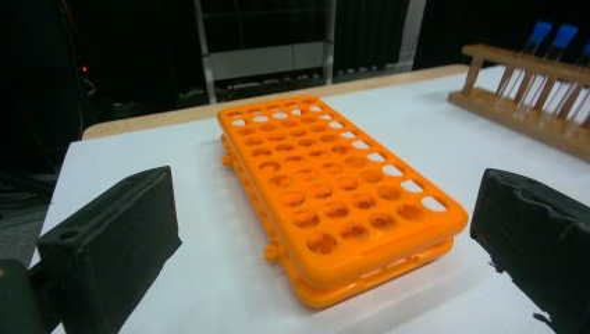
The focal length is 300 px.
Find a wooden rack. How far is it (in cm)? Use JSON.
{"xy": [473, 99], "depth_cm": 45.6}
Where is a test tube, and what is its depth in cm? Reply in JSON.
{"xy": [541, 29], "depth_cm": 36.6}
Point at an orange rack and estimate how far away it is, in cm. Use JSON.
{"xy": [359, 220], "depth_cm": 19.9}
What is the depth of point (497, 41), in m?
1.132
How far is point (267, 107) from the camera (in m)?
0.354
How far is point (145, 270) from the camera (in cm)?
7.3
